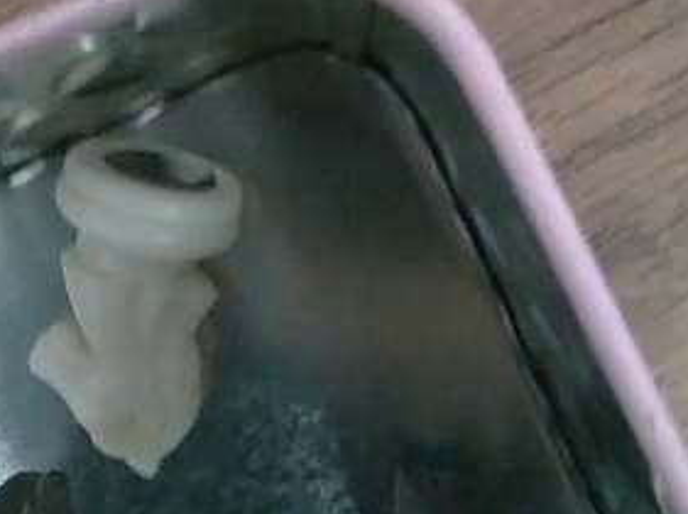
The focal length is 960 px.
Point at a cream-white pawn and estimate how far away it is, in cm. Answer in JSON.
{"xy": [150, 206], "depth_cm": 8.8}
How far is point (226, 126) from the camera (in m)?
0.102
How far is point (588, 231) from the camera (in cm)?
10.1
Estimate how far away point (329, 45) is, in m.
0.100
